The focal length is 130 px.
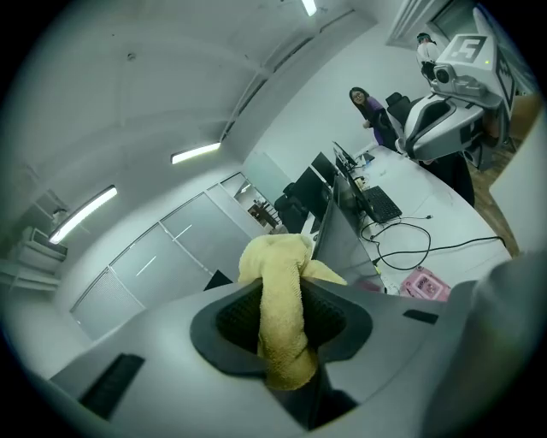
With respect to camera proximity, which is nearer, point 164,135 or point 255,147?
point 164,135

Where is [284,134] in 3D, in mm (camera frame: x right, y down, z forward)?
(244, -2061, 2944)

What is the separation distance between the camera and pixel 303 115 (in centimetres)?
252.5

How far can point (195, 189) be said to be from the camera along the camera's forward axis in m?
2.612

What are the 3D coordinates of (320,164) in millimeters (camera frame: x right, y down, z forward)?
(556, -629, 1466)

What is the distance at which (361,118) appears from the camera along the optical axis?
6.799 ft

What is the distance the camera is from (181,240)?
2027 millimetres

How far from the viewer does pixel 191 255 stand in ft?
6.662

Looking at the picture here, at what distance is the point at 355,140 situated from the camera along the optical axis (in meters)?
2.382

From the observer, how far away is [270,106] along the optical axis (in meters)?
2.654

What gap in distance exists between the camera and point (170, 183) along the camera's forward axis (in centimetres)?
226.0

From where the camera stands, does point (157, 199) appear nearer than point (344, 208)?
No

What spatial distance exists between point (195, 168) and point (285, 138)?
7.859 ft

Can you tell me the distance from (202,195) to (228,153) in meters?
1.904

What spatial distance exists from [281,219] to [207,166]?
8.547 ft

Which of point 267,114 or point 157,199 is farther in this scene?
point 267,114

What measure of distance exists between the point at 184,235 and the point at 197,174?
1555mm

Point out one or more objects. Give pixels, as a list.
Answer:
- person (367, 107)
